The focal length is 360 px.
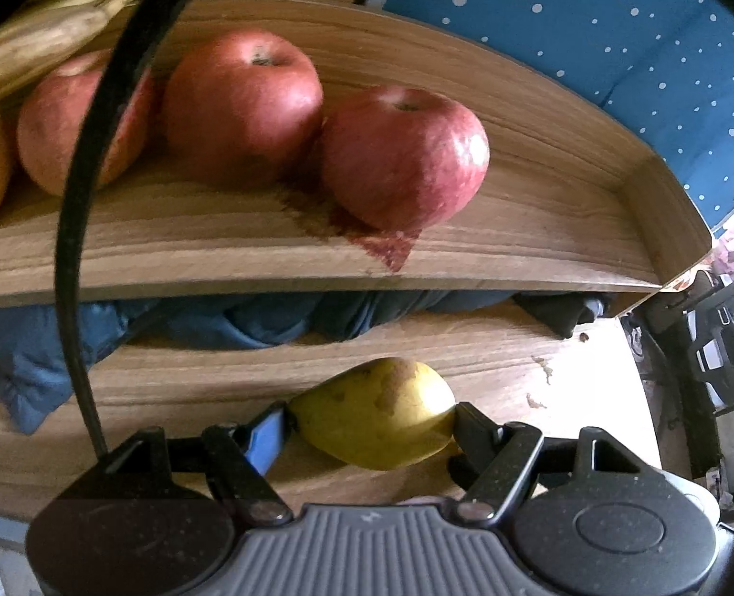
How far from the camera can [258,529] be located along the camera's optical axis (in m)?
0.05

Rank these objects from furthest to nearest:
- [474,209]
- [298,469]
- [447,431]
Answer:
1. [474,209]
2. [298,469]
3. [447,431]

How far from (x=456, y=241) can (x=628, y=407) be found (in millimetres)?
245

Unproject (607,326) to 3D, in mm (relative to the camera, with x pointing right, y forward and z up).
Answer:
(233, 284, -24)

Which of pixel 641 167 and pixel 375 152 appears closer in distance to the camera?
pixel 375 152

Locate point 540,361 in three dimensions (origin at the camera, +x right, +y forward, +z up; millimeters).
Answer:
(127, 235, -45)

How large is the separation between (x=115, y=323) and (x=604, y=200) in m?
0.36

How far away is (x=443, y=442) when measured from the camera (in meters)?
0.13

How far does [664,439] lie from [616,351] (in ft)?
5.46

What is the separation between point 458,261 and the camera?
16.0 cm

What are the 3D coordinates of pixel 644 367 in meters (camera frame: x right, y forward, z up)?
(1.374, 1.327, -0.318)

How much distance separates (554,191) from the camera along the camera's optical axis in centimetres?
22.6

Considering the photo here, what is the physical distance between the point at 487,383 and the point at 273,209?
0.16 meters

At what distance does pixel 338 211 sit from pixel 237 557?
13.4cm

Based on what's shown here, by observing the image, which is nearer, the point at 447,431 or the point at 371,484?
the point at 447,431

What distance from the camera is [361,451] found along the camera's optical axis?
0.13 m

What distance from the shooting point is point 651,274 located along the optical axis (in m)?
0.24

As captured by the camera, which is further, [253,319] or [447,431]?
[253,319]

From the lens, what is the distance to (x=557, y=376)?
0.23 meters

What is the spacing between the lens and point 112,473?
0.194 ft

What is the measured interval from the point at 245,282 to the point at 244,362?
64mm

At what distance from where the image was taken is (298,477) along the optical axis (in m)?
0.15

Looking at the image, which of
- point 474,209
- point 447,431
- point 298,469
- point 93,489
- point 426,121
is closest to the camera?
point 93,489
